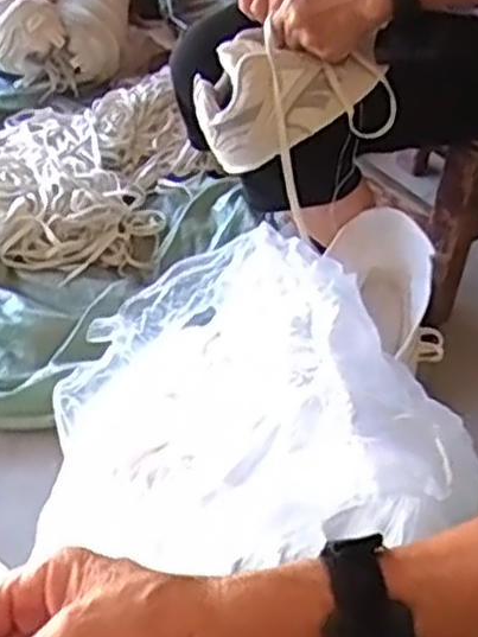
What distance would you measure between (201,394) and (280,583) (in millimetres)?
458

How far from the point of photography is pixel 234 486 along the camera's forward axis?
27.21 inches

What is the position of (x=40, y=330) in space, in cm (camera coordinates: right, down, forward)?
(-23.1, 1.2, 103.3)

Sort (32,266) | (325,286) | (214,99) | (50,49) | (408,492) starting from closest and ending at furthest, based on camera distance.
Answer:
(408,492) → (325,286) → (214,99) → (32,266) → (50,49)

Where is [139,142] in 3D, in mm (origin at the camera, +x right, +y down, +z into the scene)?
(-138, -243, 1189)

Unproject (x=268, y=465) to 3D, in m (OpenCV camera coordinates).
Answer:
(0.024, 0.114, 0.692)

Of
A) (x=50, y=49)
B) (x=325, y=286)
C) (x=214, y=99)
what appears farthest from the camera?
(x=50, y=49)

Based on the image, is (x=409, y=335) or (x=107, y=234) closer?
(x=409, y=335)

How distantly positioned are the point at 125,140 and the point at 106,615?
935 mm

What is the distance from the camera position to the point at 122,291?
1036 mm

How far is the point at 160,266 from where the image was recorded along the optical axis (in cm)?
108.4

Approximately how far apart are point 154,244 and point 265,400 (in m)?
0.437

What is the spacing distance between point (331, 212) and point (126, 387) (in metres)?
0.284

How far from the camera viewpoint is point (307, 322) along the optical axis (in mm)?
726

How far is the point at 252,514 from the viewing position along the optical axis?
690mm

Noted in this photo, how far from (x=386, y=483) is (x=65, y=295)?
56.0 centimetres

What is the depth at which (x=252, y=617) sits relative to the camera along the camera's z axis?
33.5 cm

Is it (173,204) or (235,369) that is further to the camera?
(173,204)

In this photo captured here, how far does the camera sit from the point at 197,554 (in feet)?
2.300

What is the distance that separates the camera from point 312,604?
1.112 ft

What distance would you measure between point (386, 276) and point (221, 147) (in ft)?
0.683

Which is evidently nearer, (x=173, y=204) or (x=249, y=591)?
(x=249, y=591)

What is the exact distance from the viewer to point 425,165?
1057 mm
